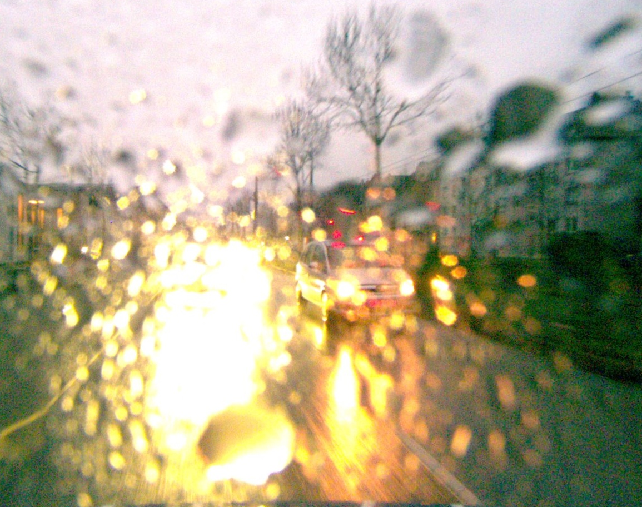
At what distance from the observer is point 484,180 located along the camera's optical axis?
7531cm

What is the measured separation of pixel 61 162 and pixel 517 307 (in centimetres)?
1388

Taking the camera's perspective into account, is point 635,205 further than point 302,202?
Yes

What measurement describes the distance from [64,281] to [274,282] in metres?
8.64

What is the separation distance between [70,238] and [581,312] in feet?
138

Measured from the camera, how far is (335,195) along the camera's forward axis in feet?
233

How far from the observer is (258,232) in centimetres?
5193

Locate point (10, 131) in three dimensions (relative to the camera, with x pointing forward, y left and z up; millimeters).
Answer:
(15296, 10559, 4201)

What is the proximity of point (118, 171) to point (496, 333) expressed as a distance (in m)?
25.0

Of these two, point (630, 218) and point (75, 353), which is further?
point (630, 218)

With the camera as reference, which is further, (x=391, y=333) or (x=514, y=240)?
(x=514, y=240)

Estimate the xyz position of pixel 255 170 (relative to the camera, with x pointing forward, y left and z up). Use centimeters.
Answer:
(2882, 394, 475)

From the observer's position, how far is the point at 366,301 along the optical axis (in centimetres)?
1029

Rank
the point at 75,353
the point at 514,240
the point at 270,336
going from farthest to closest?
the point at 514,240, the point at 270,336, the point at 75,353

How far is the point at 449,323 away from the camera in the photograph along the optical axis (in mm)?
10159

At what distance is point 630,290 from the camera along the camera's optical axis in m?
18.2

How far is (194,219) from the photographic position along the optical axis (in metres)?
14.2

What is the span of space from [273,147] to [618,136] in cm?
4363

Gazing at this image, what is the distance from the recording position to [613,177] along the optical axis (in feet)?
190

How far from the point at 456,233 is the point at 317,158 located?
57.1 meters

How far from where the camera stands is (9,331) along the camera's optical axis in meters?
8.29

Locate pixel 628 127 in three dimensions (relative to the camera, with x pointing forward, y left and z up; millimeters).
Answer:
(58151, -28758, 12412)

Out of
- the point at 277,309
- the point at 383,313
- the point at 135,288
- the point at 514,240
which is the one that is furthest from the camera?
the point at 514,240
